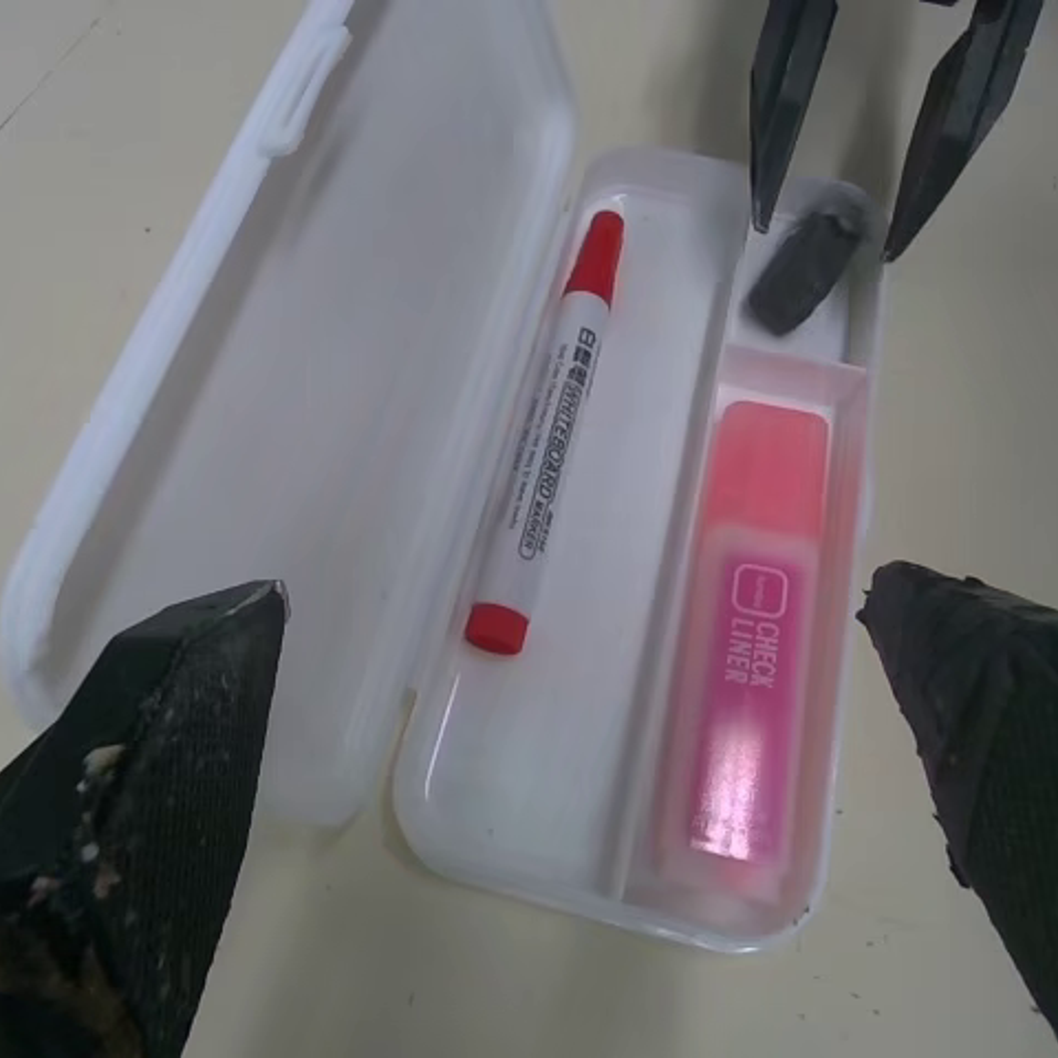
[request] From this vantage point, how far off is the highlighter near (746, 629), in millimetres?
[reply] It's 185 millimetres away.
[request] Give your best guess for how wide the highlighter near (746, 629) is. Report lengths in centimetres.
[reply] That'd be about 2.8 centimetres.
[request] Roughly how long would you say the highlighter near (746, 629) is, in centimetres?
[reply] Somewhere around 11.1 centimetres.
